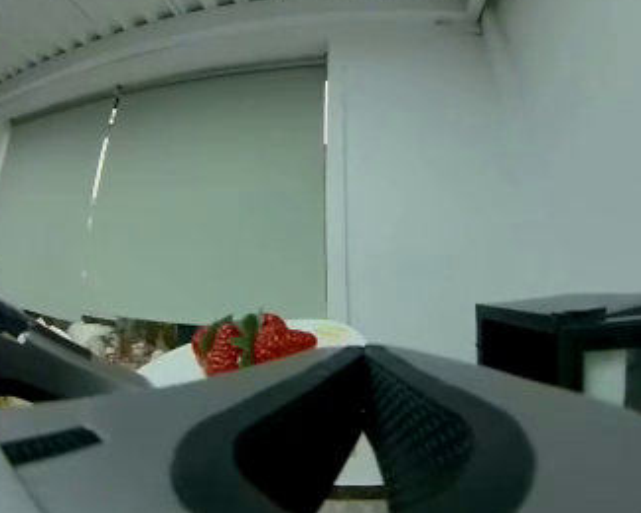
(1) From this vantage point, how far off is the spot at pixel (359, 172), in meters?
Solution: 1.48 m
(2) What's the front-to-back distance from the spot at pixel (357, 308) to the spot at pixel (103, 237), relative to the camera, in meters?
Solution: 0.52 m
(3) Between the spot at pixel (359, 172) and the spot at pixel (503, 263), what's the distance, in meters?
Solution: 0.87 m
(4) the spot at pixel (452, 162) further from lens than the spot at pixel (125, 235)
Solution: no
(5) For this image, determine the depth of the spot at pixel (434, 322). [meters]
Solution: 1.36 m
